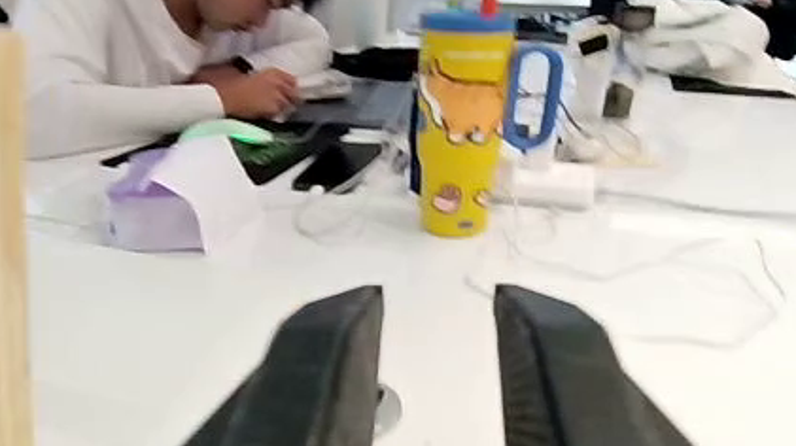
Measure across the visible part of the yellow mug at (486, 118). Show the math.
Actual span ≈ 19.9 cm
Edge pixels: (476, 233), (495, 18)
Span in pixels = √((495 - 476)² + (233 - 18)²) = 216 px
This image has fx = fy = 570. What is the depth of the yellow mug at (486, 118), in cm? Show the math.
Distance from the camera = focal length · actual span / span in pixels = 570 · 19.9 / 216 = 52.5 cm
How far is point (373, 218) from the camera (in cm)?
63.2
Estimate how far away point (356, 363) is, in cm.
8.0
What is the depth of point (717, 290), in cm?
49.9
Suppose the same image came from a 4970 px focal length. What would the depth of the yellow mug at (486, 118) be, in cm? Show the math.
Distance from the camera = focal length · actual span / span in pixels = 4970 · 19.9 / 216 = 457.9 cm
